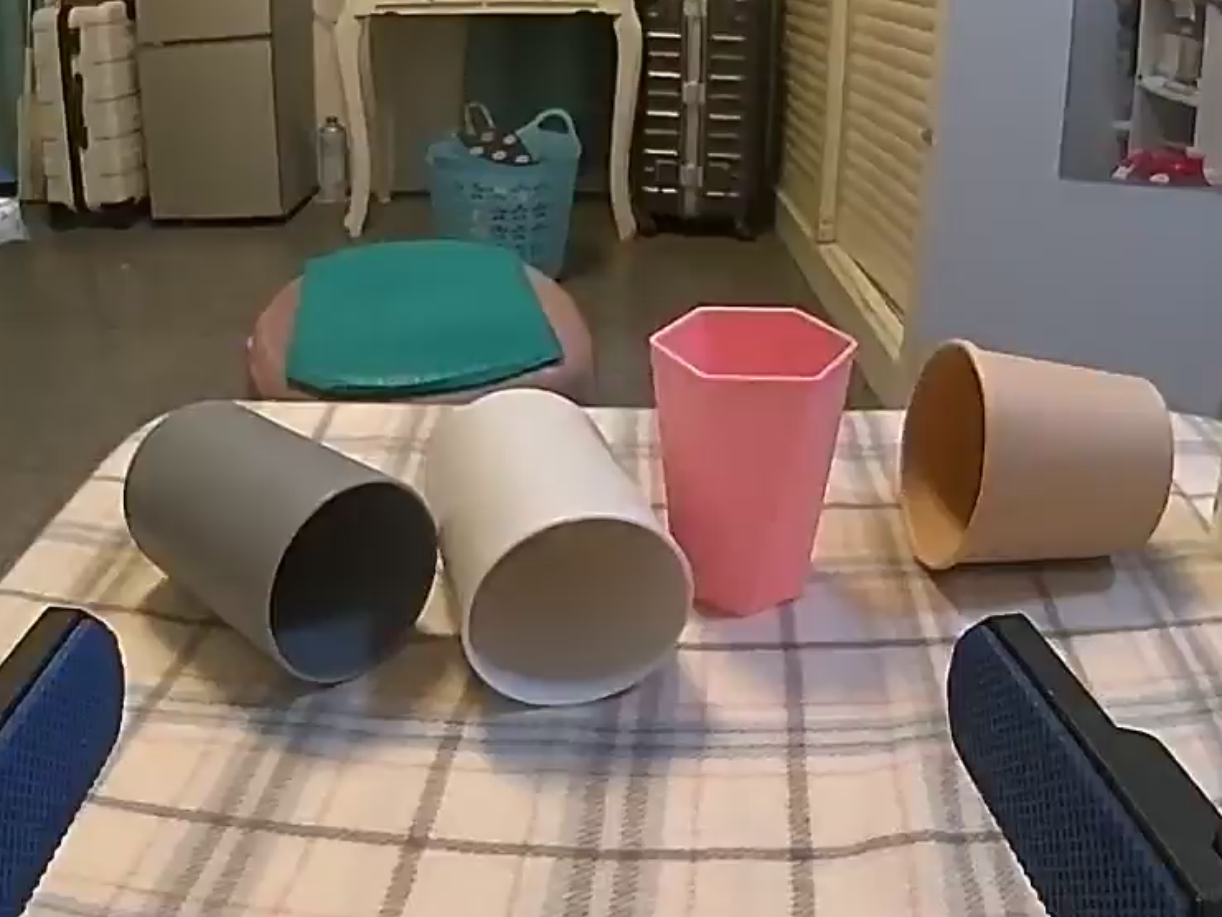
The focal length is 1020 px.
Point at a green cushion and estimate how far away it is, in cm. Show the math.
Pixel: (418, 315)
Opposite edges: (293, 326), (540, 308)
Size in the image = sqrt((540 - 293)^2 + (326 - 308)^2) = 248 px
True size: about 18.4 cm
Depth = focal length * true size / size in the image = 1020 * 18.4 / 248 = 75.7 cm
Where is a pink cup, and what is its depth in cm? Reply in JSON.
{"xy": [747, 383], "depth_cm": 30.9}
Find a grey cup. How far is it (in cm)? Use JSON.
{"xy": [225, 487], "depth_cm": 31.3}
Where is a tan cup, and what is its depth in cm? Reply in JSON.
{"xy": [1023, 457], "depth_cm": 32.3}
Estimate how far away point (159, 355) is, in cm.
188.9
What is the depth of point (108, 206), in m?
2.756
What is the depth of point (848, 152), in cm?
199.6
